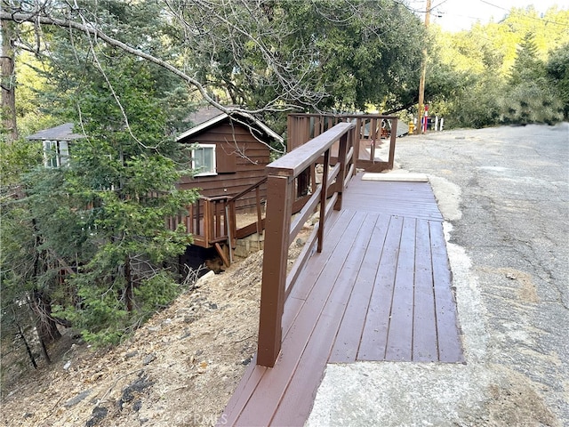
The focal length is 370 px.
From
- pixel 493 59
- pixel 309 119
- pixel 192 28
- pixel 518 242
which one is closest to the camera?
pixel 518 242

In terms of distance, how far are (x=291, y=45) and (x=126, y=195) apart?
297 inches

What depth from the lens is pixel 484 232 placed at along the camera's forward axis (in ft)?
12.4

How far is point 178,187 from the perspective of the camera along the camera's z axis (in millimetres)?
9188

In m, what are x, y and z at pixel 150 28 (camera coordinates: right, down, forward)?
(-2.10, -2.90, 5.83)

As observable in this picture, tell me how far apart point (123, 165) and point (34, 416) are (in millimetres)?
3100

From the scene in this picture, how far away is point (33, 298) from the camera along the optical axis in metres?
7.17

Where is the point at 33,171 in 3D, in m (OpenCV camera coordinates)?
(-3.96, -0.67, 5.85)

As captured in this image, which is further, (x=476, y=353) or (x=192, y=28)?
(x=192, y=28)

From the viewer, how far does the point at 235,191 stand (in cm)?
1109

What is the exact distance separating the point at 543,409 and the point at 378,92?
504 inches

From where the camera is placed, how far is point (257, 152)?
11.5 m

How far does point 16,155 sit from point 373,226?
22.3 ft

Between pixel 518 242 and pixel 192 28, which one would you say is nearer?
pixel 518 242

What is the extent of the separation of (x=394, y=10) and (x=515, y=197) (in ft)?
24.4

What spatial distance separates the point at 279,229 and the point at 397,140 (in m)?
13.5

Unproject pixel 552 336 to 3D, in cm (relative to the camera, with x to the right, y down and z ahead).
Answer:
(151, 69, 209)

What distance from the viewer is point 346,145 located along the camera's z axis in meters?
3.43

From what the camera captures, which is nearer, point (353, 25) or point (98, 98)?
point (98, 98)

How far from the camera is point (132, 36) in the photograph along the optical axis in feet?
18.7

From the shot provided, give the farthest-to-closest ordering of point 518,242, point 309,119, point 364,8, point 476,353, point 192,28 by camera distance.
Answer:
point 364,8
point 309,119
point 192,28
point 518,242
point 476,353

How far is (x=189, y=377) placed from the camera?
201cm

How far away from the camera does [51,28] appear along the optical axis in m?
6.63
